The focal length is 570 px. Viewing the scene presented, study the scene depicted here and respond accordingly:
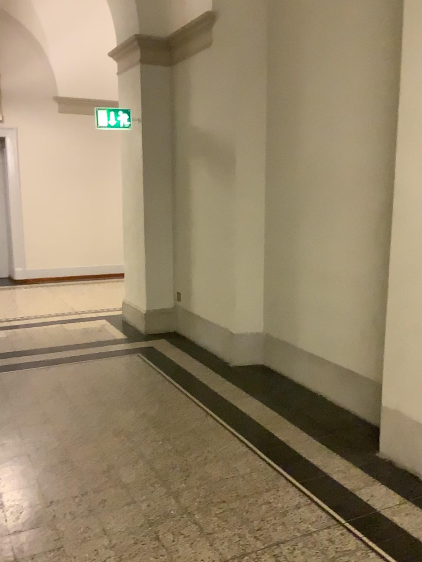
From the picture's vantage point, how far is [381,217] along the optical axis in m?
3.60

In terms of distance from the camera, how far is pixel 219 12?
4597 mm

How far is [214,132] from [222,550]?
133 inches

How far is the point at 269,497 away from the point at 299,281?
1972 mm

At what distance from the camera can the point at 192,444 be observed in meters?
3.49

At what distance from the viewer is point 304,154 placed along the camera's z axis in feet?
14.0

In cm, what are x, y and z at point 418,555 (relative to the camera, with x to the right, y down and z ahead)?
(89, 118, 241)

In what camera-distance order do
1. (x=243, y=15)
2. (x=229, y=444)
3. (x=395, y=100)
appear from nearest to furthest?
(x=395, y=100) → (x=229, y=444) → (x=243, y=15)

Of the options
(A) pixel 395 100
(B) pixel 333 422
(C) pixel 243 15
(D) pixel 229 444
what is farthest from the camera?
(C) pixel 243 15

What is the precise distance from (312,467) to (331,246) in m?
1.60

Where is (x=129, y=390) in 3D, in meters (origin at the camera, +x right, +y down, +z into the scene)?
(-0.64, 0.85, 4.40)

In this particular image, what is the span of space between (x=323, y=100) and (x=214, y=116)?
110cm

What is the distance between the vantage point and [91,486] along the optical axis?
298 centimetres

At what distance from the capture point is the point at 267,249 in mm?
4853

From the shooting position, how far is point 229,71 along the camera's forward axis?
15.2 ft

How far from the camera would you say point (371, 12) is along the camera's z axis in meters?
3.55

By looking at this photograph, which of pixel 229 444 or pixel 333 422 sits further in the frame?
pixel 333 422

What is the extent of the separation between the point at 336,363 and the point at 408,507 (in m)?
1.42

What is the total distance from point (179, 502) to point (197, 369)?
82.3 inches

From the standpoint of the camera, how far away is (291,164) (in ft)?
14.6

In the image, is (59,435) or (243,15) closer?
(59,435)

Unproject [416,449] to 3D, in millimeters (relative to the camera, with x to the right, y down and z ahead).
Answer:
(1127, 925, 3083)

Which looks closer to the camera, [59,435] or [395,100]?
[395,100]
